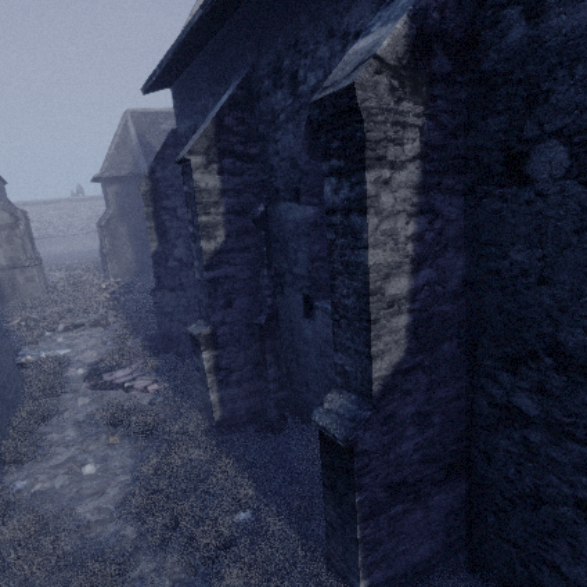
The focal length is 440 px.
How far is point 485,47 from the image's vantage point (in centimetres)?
359

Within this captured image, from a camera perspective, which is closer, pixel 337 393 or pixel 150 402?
pixel 337 393

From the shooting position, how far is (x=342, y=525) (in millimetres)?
4145

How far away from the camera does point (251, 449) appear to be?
22.4ft

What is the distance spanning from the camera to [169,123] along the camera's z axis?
33540mm

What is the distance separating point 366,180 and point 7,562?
6116 millimetres

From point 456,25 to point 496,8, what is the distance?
32 centimetres

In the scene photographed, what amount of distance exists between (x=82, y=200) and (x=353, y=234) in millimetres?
87470

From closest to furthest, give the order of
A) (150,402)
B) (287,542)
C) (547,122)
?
(547,122)
(287,542)
(150,402)

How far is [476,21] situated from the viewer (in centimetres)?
363

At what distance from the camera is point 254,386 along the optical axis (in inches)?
316

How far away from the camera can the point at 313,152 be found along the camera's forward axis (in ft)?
21.2

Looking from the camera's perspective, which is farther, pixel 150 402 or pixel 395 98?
pixel 150 402

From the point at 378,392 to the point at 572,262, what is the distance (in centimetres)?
179

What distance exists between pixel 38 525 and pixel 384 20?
701 cm

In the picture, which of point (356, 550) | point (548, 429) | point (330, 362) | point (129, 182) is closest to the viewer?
point (548, 429)

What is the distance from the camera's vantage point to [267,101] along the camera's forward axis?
697 cm

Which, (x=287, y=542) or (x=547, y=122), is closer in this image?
(x=547, y=122)

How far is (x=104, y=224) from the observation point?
31.5 m

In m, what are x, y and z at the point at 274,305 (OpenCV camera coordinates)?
(-0.33, 0.23, 7.99)

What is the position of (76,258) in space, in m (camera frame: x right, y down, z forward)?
(-28.88, -4.52, 60.08)

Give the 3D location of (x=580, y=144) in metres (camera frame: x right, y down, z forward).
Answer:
(1.96, -1.00, 3.06)

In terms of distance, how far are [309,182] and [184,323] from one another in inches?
280
